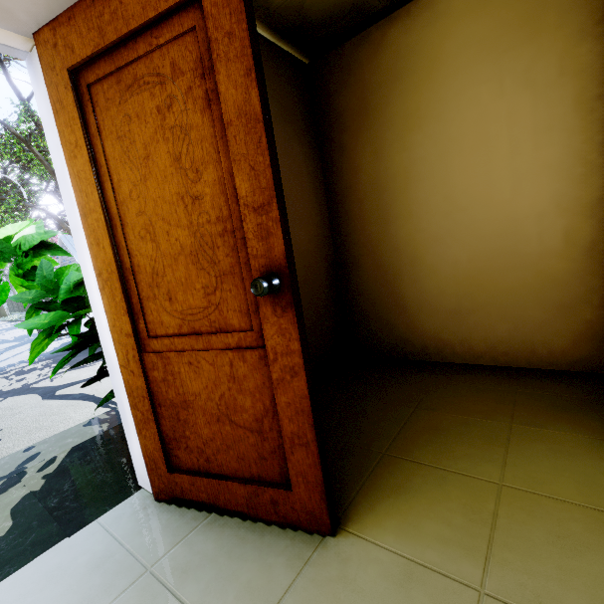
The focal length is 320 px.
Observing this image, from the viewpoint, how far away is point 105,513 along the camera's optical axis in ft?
5.05

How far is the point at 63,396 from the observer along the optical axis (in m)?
4.60

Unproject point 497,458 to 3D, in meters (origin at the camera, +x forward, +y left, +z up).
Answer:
(1.49, -0.92, -0.74)

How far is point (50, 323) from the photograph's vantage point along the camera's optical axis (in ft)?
6.97

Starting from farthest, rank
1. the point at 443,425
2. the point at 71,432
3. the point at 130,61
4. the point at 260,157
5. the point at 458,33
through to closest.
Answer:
the point at 71,432
the point at 458,33
the point at 443,425
the point at 130,61
the point at 260,157

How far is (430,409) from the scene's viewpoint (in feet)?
6.57

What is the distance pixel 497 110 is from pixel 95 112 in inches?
93.5

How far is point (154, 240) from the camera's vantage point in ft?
4.26

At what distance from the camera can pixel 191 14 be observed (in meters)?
1.05

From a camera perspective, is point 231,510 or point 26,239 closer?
point 231,510

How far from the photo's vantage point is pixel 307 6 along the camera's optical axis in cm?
225

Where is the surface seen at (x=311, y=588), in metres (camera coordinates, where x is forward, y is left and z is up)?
(1.03, -0.03, -0.94)

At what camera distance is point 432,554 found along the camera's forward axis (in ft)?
3.54

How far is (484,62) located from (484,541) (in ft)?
8.95

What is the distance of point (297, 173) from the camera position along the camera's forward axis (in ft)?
8.95

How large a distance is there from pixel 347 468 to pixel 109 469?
1.45 meters

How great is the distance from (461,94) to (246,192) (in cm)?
208

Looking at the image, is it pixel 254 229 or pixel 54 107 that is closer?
pixel 254 229

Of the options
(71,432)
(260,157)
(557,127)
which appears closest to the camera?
(260,157)

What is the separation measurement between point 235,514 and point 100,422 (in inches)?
96.0

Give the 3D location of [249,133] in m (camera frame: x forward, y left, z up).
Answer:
(1.03, 0.17, 0.54)

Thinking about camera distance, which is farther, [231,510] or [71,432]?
[71,432]

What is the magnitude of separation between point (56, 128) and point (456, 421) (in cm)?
247
